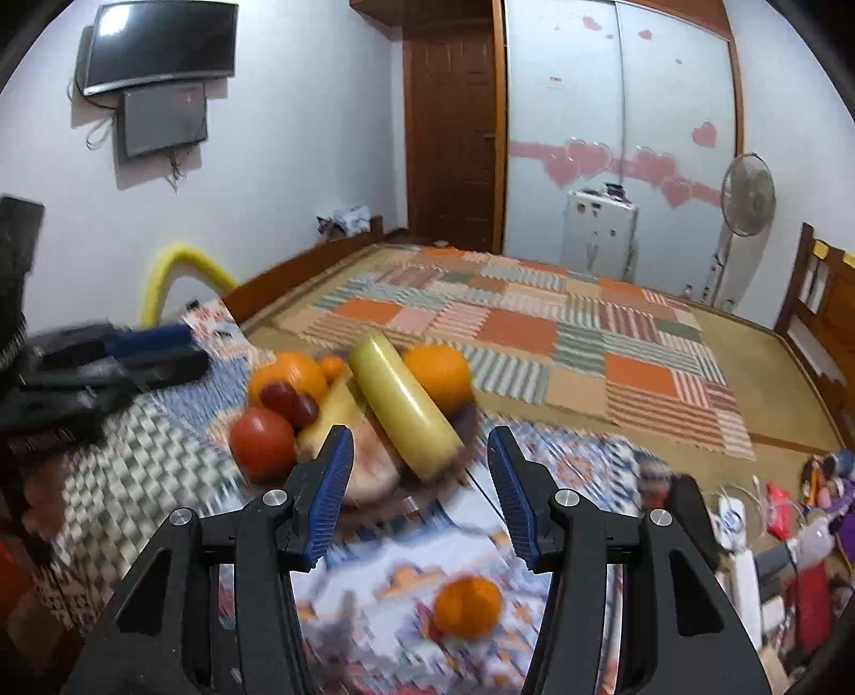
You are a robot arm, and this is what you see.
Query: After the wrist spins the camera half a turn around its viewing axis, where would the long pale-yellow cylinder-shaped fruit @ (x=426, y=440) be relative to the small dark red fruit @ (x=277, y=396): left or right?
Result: Left
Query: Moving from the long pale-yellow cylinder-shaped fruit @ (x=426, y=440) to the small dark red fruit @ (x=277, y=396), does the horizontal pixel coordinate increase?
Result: No
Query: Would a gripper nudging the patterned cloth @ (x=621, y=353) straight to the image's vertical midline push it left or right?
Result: Left
